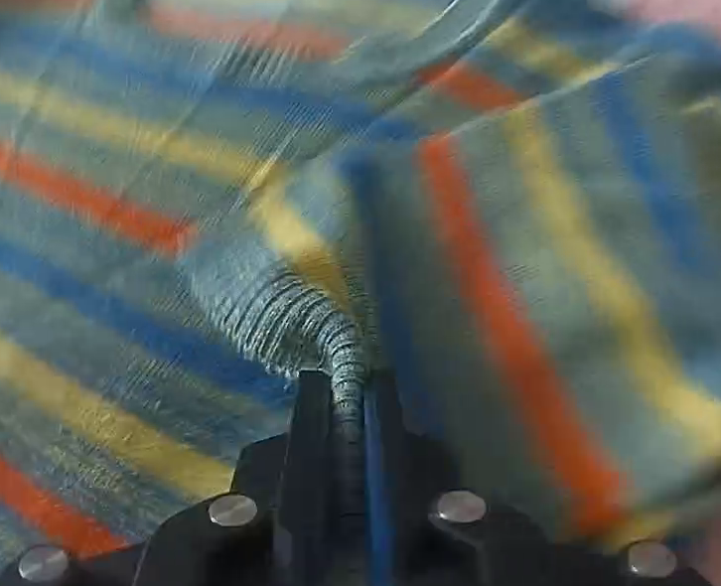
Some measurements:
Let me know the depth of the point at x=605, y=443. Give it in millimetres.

124 mm

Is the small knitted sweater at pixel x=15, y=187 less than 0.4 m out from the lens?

yes

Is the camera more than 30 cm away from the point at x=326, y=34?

no

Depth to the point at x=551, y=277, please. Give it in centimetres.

14.2 cm

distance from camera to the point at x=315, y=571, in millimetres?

73 mm

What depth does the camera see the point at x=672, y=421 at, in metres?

0.121 m

